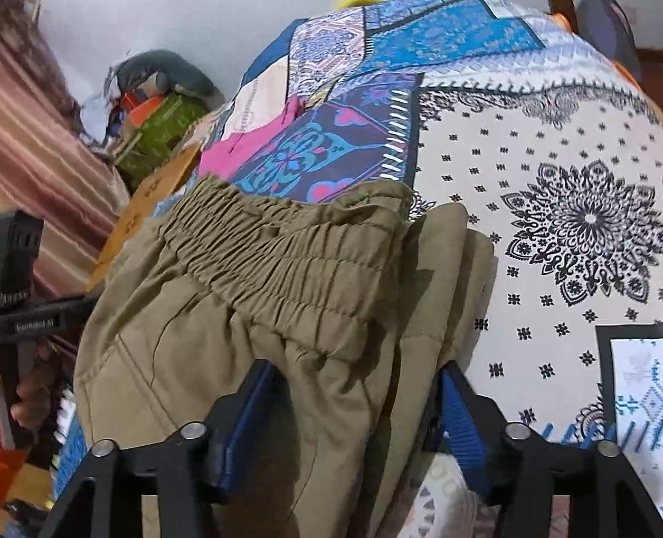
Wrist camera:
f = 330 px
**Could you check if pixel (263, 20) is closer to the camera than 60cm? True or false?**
false

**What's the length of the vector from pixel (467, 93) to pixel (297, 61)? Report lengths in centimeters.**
47.0cm

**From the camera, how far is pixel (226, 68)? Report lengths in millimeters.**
1431mm

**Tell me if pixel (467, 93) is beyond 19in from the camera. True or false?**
false

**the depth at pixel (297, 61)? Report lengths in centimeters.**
56.1cm

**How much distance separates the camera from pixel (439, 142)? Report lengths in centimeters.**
21.4cm

